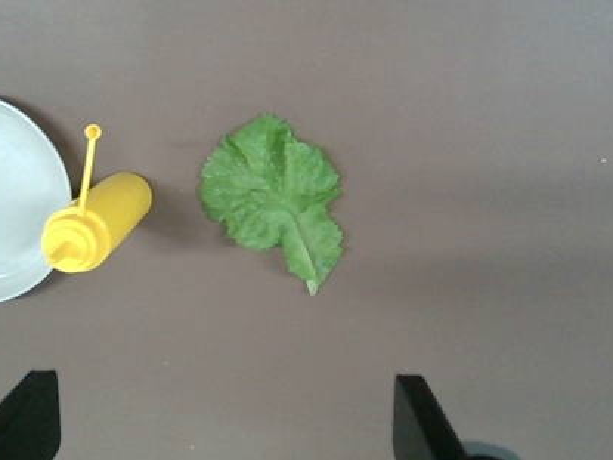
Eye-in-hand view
Q: If the yellow squeeze bottle at (83, 232) stays put and the lettuce leaf is nudged sideways toward it, is the lettuce leaf nudged left or right? Format: JSON
A: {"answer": "left"}
Q: Which of the two gets the larger horizontal pixel coordinate, the lettuce leaf or the yellow squeeze bottle at (83, 232)? Format: JSON
A: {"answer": "the lettuce leaf"}
